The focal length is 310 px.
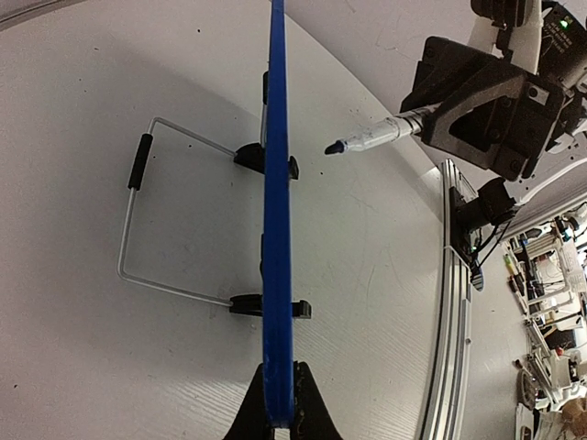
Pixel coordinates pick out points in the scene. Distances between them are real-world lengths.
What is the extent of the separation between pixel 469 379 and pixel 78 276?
22.44 inches

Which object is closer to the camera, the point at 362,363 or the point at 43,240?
the point at 43,240

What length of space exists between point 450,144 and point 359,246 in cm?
26.4

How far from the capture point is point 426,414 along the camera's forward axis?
13.17 inches

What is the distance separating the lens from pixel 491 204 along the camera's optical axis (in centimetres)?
52.9

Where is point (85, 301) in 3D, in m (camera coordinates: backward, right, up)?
(-0.188, -0.145, -0.063)

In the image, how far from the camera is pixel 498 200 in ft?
1.692

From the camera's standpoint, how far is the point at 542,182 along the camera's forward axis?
435mm

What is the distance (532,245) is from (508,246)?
2.069 metres

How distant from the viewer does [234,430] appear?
0.057 meters

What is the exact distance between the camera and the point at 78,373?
0.534ft

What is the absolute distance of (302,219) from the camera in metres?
0.353

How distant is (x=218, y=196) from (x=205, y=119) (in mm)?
97

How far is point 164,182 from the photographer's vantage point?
268 mm

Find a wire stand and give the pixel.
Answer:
[140, 163]

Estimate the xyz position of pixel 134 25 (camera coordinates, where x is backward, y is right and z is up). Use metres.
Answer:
(-0.324, -0.199, 0.248)

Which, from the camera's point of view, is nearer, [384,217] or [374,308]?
[374,308]

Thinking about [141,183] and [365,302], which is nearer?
[141,183]
